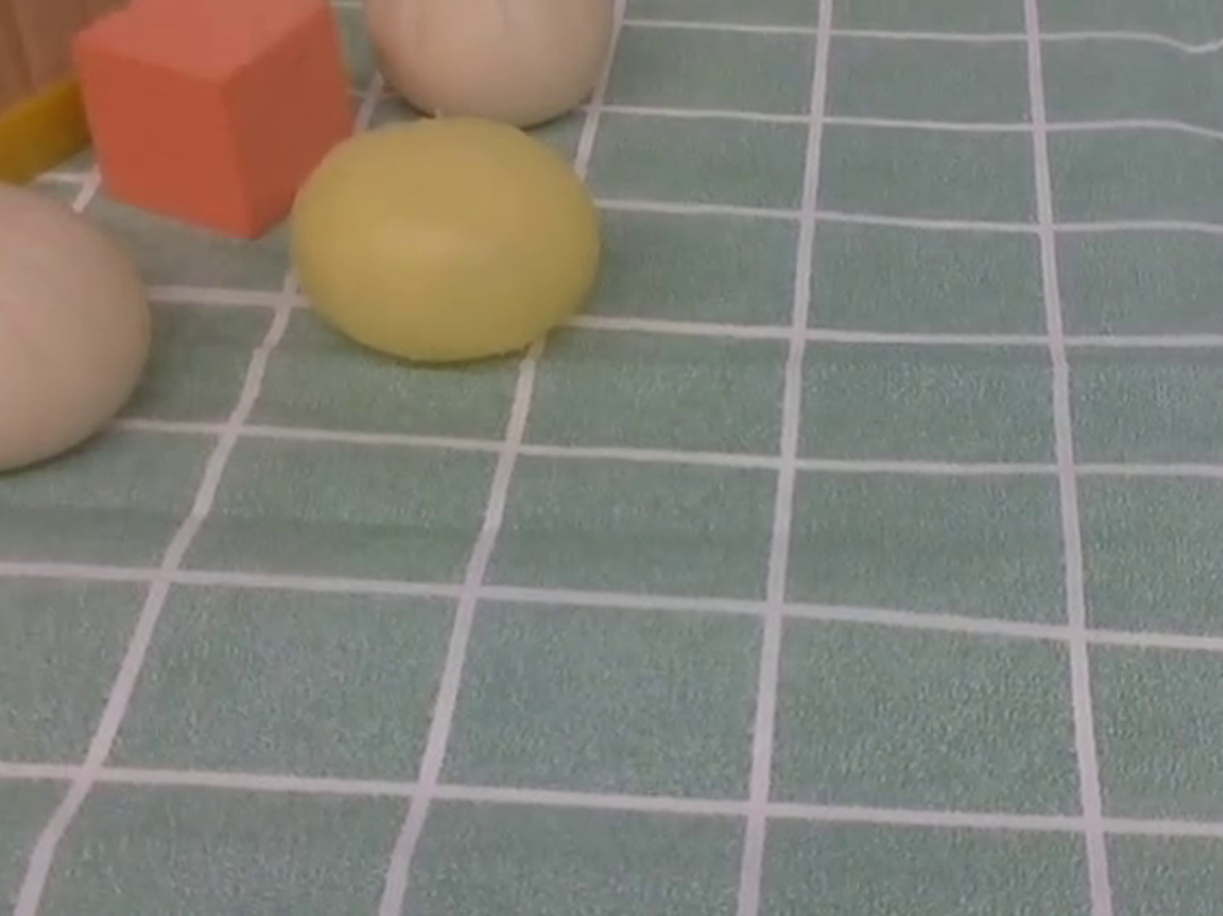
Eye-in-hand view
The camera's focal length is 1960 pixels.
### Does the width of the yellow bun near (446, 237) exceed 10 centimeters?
no

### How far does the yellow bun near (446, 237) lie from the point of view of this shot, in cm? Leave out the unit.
34.1

